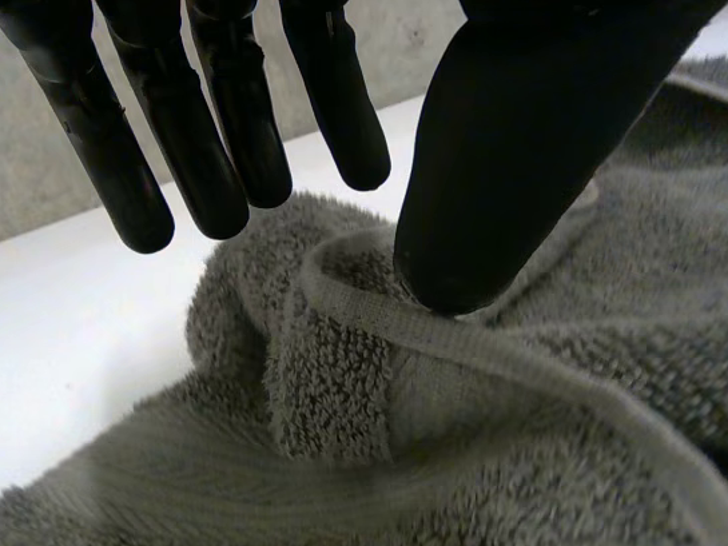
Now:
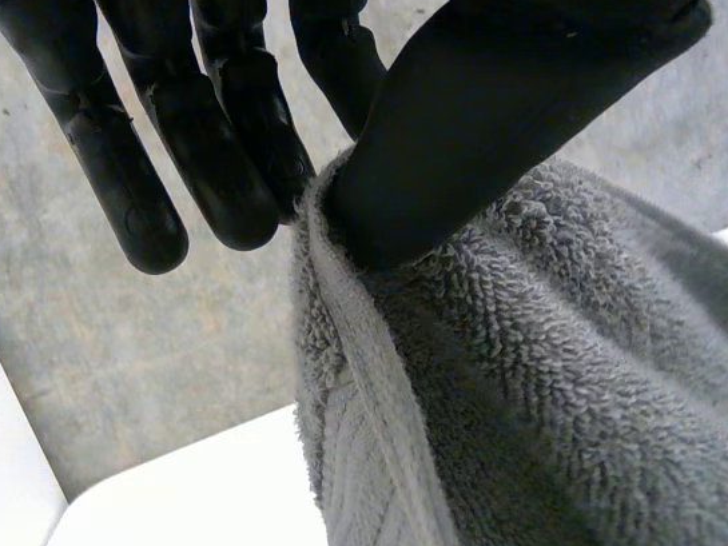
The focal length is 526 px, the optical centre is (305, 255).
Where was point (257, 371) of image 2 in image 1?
[27, 174]
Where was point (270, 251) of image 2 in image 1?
hidden
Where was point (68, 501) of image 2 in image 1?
out of view
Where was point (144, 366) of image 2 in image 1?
out of view
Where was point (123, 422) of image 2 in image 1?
out of view
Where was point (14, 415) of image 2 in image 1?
out of view
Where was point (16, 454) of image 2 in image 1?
out of view
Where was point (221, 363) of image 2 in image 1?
out of view
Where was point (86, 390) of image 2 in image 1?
out of view
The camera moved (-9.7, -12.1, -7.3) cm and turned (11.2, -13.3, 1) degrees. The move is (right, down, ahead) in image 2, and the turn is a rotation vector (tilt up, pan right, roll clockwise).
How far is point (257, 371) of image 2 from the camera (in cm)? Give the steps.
In image 1: (27, 174)
Lens distortion: small
Corrected for the turn = (27, 174) rotated by (-11.2, 13.3, -1) degrees = (170, 284)
Parallax in x = 170 − 257 = -87 px
Pixels from centre = 170 − 305 = -135 px
Depth = (focal length × move right − pixels from centre × move ahead) ÷ parallax = (526 × (-9.7) − (-135) × (-7.3)) ÷ (-87) = (-5102.2 − 985.5) ÷ (-87) = -6087.7 ÷ (-87) = 70.0 cm
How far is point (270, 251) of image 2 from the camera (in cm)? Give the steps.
In image 1: hidden, so can't triangulate
Estimated depth ≈ 67.5 cm
